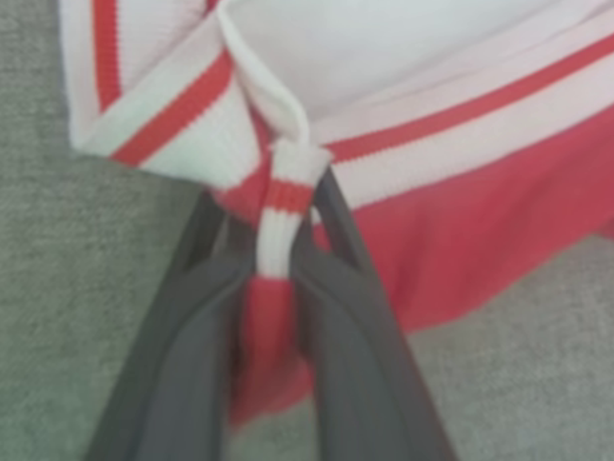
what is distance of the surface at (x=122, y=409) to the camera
0.066 meters
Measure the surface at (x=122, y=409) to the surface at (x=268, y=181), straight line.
0.033 meters
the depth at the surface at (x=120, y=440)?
0.064 meters
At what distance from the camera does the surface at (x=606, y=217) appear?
0.131 meters
